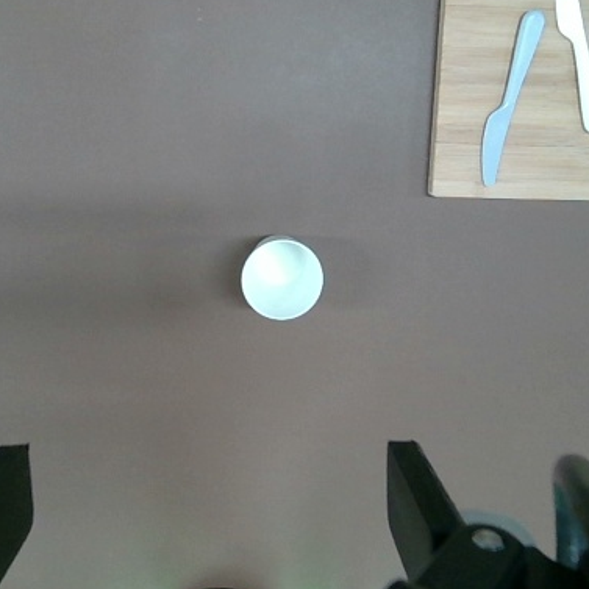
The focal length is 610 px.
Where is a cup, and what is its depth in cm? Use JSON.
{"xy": [282, 272], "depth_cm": 60.1}
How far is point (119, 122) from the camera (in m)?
0.620
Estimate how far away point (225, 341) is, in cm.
66.1
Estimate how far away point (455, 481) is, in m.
0.687
